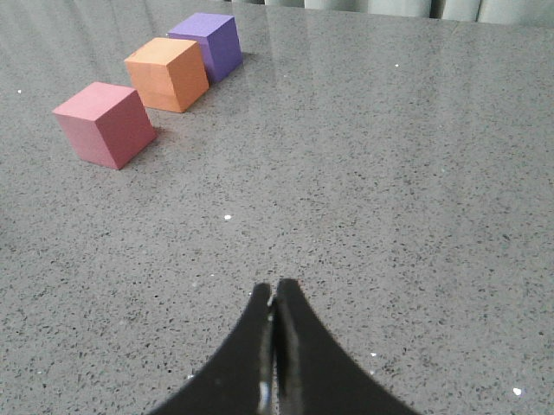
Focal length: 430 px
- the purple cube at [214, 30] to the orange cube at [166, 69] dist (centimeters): 9
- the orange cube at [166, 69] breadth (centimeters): 8
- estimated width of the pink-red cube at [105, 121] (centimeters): 8
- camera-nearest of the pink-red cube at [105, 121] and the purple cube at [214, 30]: pink-red cube
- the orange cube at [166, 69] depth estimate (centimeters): 46
